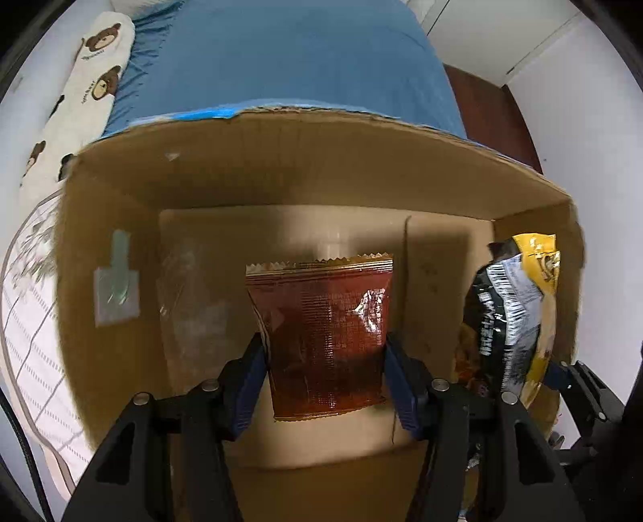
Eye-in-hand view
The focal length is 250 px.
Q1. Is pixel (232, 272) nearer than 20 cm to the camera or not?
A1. yes

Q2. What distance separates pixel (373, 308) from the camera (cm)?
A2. It's roughly 9.9 cm from the lens.

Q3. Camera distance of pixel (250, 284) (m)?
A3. It's about 0.094 m away.

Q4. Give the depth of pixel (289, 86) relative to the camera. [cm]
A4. Close to 24.7 cm.

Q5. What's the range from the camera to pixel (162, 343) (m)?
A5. Estimated at 0.157 m.

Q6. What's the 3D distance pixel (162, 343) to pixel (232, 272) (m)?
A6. Estimated: 0.083 m.

